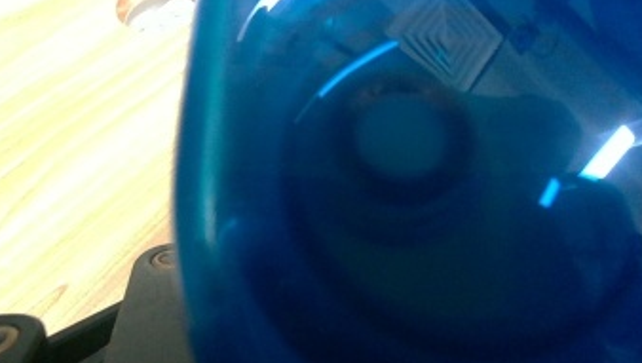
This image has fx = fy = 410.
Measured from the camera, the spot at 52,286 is 18.3 cm away.
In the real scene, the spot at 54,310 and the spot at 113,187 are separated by 6.2 cm, point to point.
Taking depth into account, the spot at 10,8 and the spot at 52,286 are 18.3 cm apart.
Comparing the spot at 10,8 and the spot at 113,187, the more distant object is the spot at 10,8.
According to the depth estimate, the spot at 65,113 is 21.9 cm from the camera.
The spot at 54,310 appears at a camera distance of 17.9 cm.
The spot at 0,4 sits 24.8 cm from the camera.
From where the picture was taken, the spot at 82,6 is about 24.9 cm away.
